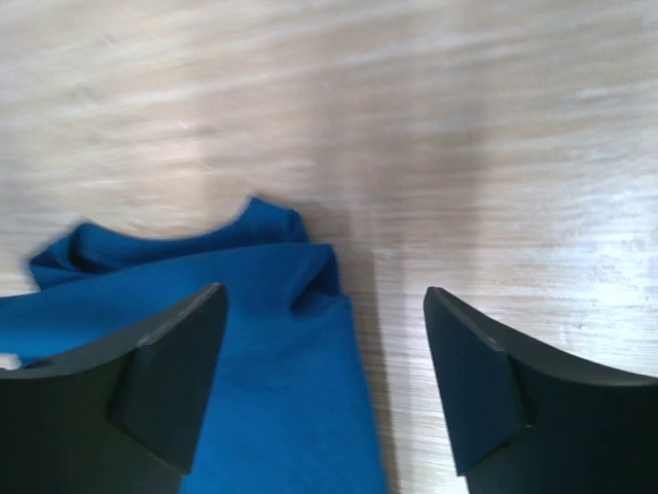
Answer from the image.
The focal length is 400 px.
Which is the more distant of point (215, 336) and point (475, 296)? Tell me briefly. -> Between point (215, 336) and point (475, 296), the greater distance from the camera belongs to point (475, 296).
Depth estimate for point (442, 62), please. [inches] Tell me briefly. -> Looking through the camera, point (442, 62) is about 6.6 in away.
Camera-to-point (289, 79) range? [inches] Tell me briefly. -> Point (289, 79) sits 7.5 in from the camera.
